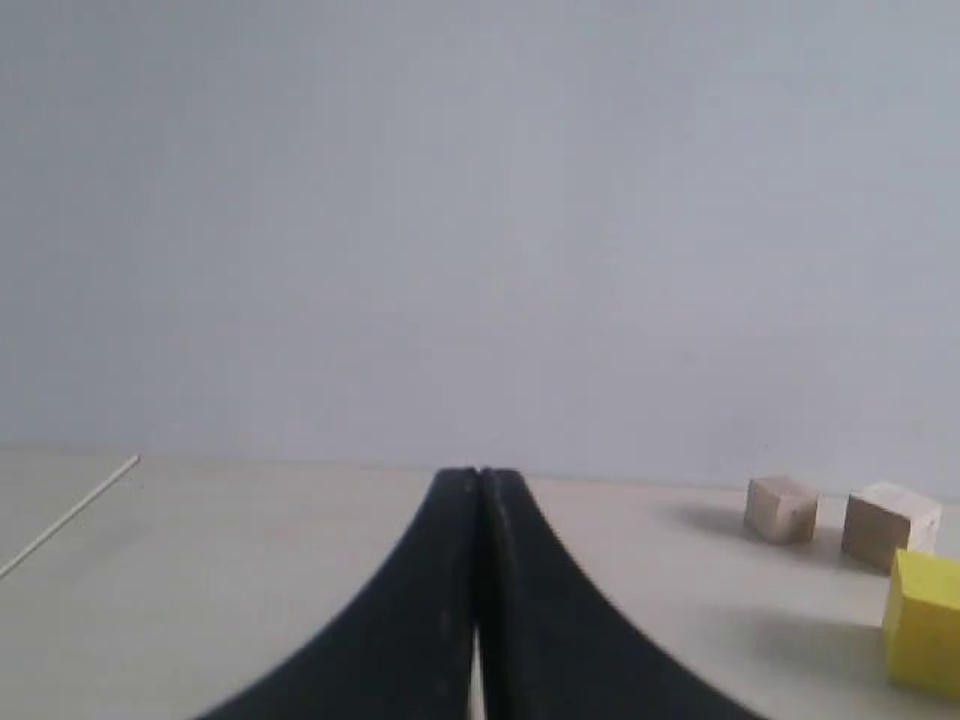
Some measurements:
Could you tell me the side and height adjustment to line the gripper up with the yellow cube (centimeters)?
=> Centering the claw on the yellow cube means moving it 26.0 cm to the right and 24.3 cm down.
Would the gripper still be short of the yellow cube after advancing 10 cm in the direction it points? (yes/no)
=> yes
